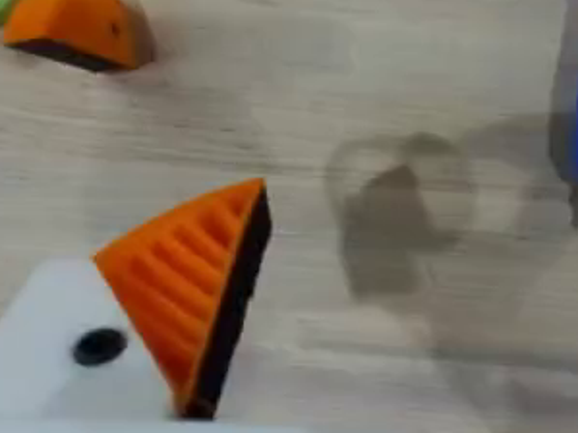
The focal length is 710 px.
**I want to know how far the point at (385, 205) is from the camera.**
It's about 37.7cm away.

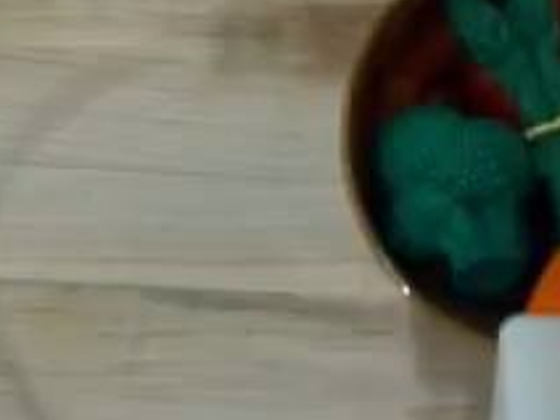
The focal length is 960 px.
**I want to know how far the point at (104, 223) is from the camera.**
It's about 40.5cm away.

